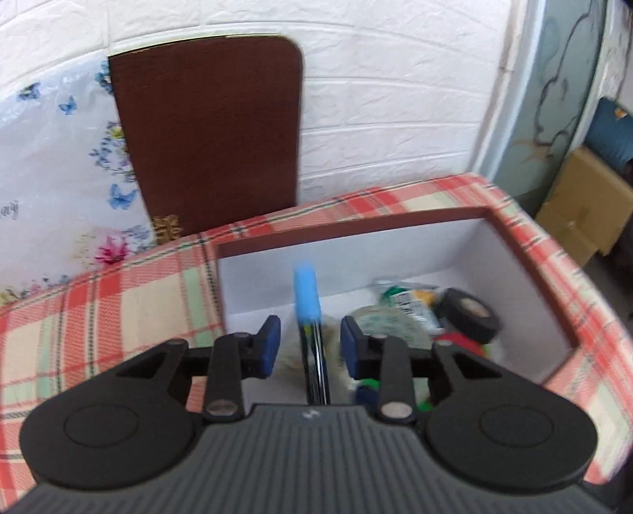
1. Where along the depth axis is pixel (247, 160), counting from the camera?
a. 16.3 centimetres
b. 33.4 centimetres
b.
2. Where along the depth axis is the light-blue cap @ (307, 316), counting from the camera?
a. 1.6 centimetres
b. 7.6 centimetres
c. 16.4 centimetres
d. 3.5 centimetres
c.
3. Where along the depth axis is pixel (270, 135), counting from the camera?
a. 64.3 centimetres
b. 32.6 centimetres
b.
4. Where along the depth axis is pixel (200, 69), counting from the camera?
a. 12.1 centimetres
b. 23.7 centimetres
b.
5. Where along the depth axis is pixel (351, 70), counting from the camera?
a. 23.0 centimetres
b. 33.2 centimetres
b.
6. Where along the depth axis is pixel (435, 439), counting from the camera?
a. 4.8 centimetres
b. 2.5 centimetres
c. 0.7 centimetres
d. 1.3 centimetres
a.
